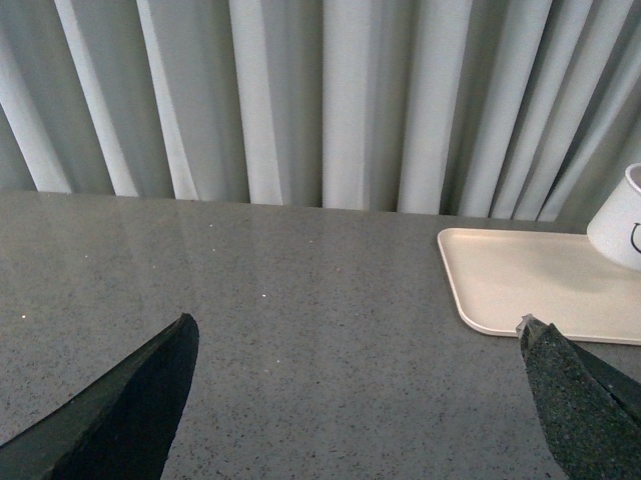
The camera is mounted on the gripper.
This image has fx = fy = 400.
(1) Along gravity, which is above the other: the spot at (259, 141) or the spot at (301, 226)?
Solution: the spot at (259, 141)
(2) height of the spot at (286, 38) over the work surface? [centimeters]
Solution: 27.1 centimetres
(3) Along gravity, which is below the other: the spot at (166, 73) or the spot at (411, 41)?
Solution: the spot at (166, 73)
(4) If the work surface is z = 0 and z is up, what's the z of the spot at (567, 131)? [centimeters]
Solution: 16.0 centimetres
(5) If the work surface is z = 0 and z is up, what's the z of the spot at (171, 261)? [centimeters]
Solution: 0.0 centimetres
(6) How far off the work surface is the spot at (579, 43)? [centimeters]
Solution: 27.2 centimetres
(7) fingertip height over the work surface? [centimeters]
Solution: 23.5 centimetres
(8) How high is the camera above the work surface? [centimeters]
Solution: 30.6 centimetres
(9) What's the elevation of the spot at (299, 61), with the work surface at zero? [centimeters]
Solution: 23.9 centimetres
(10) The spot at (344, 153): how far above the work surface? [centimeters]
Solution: 10.3 centimetres
